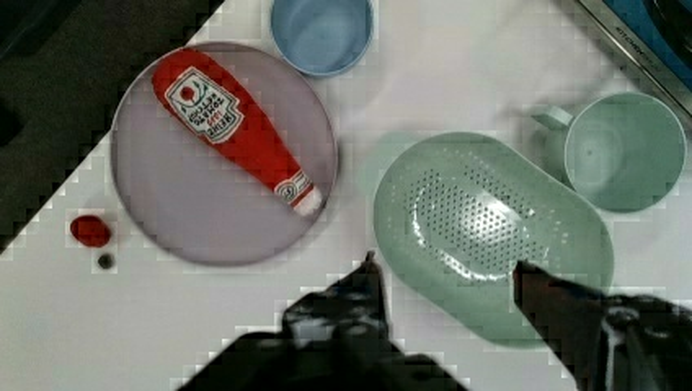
Operator: Calculate the distance from the blue bowl at (322, 31) to the grey plate at (178, 186). [inches] Roughly is fine. Spell it out.
Robot: Nine inches
Operator: Along the viewing direction, how far away is the blue bowl at (322, 31) (inches)? Roughly is fine. Spell it out.
Robot: Twenty-two inches
Operator: What distance separates the strainer at (490, 233) from the point at (204, 295) (inches)? Roughly is fine. Spell it out.
Robot: Thirteen inches
Operator: In this picture, how far from the camera is the strainer at (490, 233) (inches)? Roughly is fine. Spell it out.
Robot: Twenty-two inches
Operator: Is it more than 11 inches from the camera to the grey plate at (178, 186)? Yes or no?
Robot: Yes
